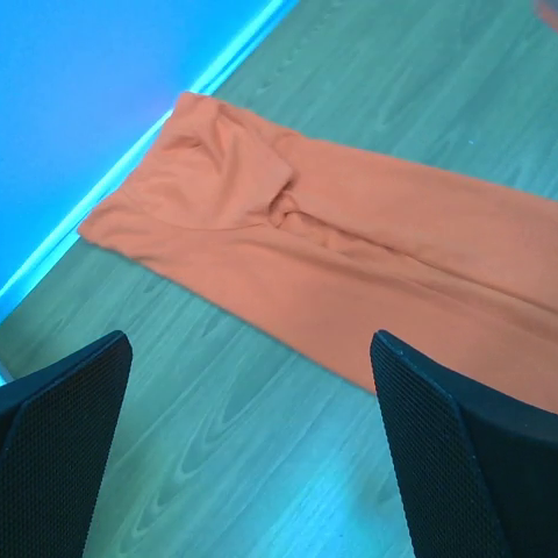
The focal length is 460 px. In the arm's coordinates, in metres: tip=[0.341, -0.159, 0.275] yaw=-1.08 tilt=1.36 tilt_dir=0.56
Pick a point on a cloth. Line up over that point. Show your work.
Cloth: pixel (327, 243)
Spot straight below the gripper: (363, 438)
Gap right in the picture ≈ -0.017 m
Gap up in the picture ≈ 0.185 m
Picture right, in the arm's axes = (cos(yaw), sin(yaw)) = (cos(-1.08), sin(-1.08)) = (0.471, -0.882)
Picture up, in the arm's axes = (-sin(yaw), cos(yaw)) = (0.882, 0.471)
Move = gap right × picture right + gap up × picture up = -0.017 × (0.471, -0.882) + 0.185 × (0.882, 0.471) = (0.155, 0.102) m
Target = tip + move = (0.341, -0.159) + (0.155, 0.102) = (0.496, -0.057) m
Length of the move = √(0.155² + 0.102²) = 0.186 m
Lined up before moving (within 0.02 m)? 0.186 ≥ 0.02, so no
